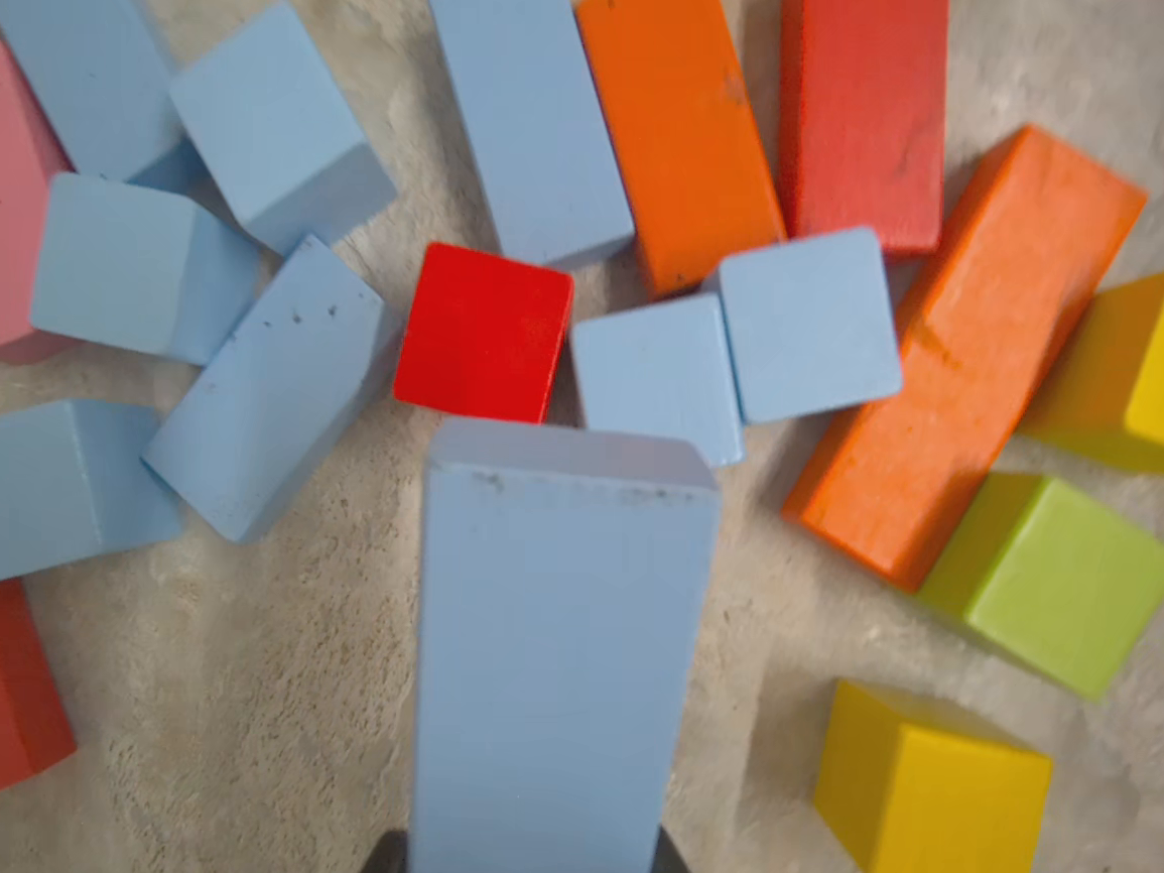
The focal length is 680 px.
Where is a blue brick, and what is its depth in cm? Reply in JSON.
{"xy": [567, 521], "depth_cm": 6.5}
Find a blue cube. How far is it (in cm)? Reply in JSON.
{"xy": [56, 492], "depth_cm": 13.2}
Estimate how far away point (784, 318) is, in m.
0.124
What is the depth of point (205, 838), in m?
0.161
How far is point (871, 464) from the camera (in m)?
0.137
